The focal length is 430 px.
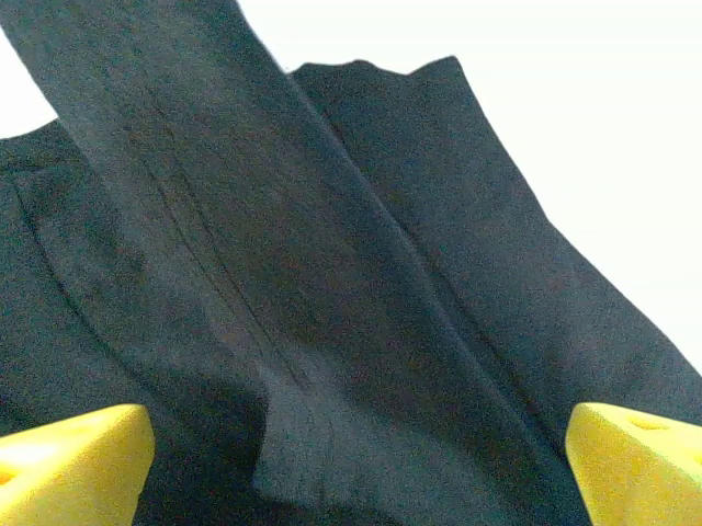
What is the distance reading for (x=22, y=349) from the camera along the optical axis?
143mm

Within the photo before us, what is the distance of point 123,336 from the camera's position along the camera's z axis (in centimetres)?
15.1

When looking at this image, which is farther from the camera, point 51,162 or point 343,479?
point 51,162

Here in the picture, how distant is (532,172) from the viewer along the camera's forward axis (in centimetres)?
25.0

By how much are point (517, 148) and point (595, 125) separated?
0.074 meters

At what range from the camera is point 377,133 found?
8.78 inches

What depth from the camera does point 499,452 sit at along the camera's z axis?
155 mm

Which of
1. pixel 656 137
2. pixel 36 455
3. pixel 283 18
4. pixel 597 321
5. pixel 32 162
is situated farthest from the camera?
pixel 656 137

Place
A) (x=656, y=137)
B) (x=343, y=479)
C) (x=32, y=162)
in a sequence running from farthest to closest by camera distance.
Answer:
(x=656, y=137)
(x=32, y=162)
(x=343, y=479)

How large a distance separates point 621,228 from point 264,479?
230 millimetres

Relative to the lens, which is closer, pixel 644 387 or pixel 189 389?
pixel 189 389

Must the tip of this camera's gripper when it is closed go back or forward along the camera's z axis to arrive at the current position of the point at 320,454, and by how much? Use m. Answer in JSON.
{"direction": "forward", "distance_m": 0.052}

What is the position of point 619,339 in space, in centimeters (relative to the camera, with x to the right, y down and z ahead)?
(12.1, 3.3, 19.2)

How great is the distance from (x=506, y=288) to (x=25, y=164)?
206 mm

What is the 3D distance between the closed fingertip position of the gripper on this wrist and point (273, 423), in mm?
64

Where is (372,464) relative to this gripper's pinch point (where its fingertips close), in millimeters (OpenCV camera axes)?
(5, 33, 54)

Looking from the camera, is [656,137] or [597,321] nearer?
[597,321]

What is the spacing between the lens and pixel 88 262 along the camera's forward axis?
16.0cm

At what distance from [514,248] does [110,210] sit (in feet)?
0.579

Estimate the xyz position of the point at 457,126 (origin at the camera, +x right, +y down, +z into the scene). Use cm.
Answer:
(5.7, -7.7, 23.3)

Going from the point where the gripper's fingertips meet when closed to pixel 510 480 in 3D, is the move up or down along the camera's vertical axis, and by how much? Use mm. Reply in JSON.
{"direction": "down", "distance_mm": 42}

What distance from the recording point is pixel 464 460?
153 mm

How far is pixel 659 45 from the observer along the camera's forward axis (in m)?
0.361

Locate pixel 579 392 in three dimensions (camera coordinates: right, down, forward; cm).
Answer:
(9.2, 5.1, 17.3)

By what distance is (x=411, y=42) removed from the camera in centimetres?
28.5

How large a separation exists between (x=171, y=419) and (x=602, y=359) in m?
0.174
